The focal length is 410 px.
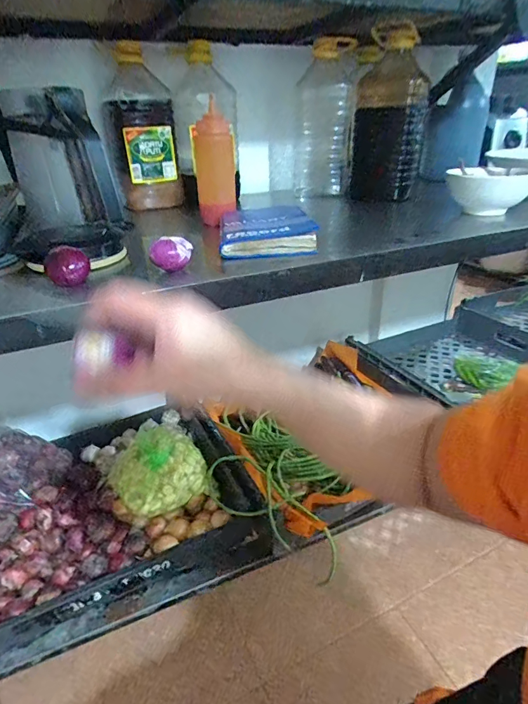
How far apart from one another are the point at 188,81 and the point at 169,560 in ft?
3.528

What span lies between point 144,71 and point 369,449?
957 millimetres

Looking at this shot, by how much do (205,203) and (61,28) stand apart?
48.3 centimetres

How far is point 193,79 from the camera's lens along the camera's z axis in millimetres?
987

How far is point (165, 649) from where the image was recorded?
103.1cm

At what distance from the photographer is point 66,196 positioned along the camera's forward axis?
2.199 feet

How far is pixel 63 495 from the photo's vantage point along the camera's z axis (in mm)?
865

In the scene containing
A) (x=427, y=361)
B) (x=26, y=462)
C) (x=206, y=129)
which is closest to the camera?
(x=206, y=129)

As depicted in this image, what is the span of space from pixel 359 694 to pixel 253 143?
1419mm

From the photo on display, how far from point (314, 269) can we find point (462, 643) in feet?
3.489

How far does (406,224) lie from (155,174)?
0.580 meters

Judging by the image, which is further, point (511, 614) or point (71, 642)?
point (511, 614)

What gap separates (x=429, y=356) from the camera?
150.7 cm

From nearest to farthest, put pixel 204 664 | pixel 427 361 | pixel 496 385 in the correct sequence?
pixel 204 664 < pixel 496 385 < pixel 427 361

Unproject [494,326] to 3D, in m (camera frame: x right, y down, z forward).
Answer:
(0.890, -0.099, 1.589)

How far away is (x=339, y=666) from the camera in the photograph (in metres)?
0.977

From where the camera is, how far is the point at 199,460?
880 millimetres

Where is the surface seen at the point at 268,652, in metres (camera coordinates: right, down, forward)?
(0.010, 0.750, 1.026)

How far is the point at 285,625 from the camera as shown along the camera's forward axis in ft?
3.520

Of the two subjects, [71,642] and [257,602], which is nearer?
[71,642]

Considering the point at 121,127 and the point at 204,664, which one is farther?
the point at 204,664

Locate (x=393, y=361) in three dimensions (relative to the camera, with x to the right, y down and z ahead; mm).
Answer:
(453, 32, 1439)

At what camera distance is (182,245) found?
50.6cm
